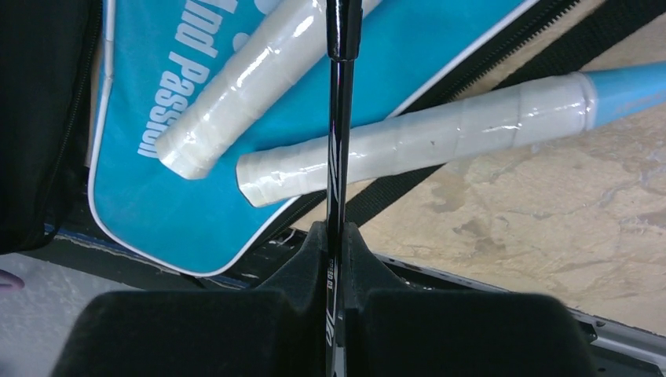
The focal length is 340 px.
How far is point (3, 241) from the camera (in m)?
0.255
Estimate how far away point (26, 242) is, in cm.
26.1
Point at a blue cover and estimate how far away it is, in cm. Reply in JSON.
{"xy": [188, 223], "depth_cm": 22.4}
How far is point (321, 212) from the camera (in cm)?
22.6
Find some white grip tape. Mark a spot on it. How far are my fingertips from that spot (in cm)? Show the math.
Where the fingertips would meet: pixel (335, 229), depth ~ 15.0 cm
White grip tape: pixel (283, 50), depth ~ 13.3 cm
Forward = object depth - fingertip depth = 13.3 - 15.0 = -1.7 cm
Right of the fingertips ~ -2.0 cm
Down from the fingertips ~ -7.1 cm
Total distance = sqrt(forward**2 + right**2 + down**2) = sqrt((-1.7)**2 + (-2.0)**2 + (-7.1)**2) = 7.6 cm
